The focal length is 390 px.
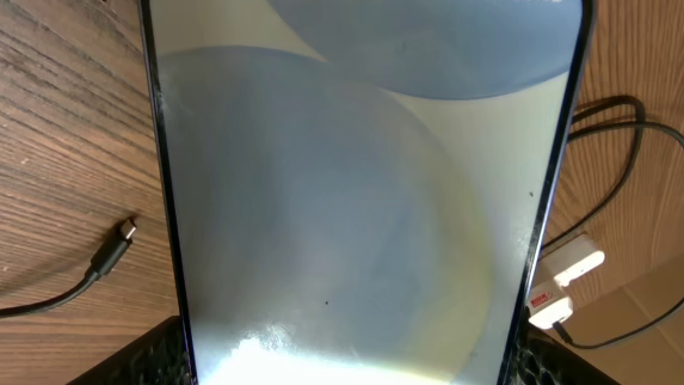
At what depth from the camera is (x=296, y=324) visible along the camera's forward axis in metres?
0.084

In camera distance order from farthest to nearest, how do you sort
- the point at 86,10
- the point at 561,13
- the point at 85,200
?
the point at 85,200
the point at 86,10
the point at 561,13

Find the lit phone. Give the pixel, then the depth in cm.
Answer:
[355,190], 7.4 cm

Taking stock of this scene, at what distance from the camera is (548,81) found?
0.211 feet

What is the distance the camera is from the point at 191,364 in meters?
0.089

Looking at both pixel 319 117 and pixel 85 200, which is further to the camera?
pixel 85 200

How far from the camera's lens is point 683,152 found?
1.118ft

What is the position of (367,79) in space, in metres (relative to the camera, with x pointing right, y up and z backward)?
(0.004, 0.019, -0.067)

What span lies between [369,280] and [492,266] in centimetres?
2.5

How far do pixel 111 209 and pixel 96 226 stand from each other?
13 millimetres

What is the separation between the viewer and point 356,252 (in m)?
0.078

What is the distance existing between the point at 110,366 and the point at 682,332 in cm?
84.4

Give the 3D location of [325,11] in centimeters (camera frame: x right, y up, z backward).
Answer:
(-0.3, 3.0, -6.4)

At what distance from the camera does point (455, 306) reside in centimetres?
7.9

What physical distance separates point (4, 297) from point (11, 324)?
0.027 meters

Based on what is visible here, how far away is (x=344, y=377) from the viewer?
86mm

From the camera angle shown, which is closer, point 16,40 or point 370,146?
point 370,146

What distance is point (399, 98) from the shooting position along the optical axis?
68 millimetres
